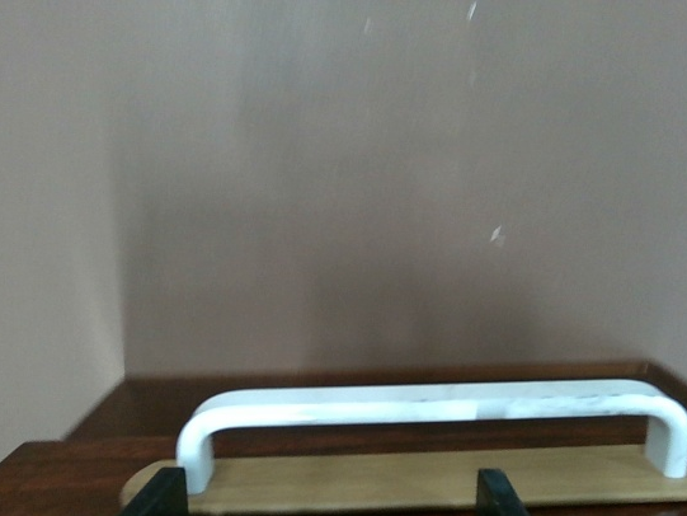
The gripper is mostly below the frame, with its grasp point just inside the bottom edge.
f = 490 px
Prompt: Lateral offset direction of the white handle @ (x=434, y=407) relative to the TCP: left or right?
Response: Right

